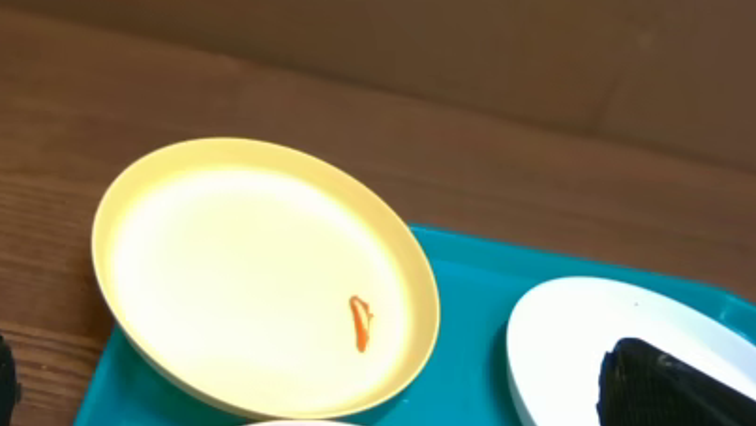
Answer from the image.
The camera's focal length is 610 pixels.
Q1. Approach-axis distance from fingertips to the tray at pixel (141, 419), please. Tell me briefly.
A1. 11.0 centimetres.

Q2. Is the plate at pixel (265, 278) within a radius of 10 centimetres around the gripper fingertips? Yes or no?
A2. No

Q3. My hand camera: how far up or down to the tray at pixel (141, 419) from my aim? Answer in a sentence.
A3. Move 14.4 centimetres down.

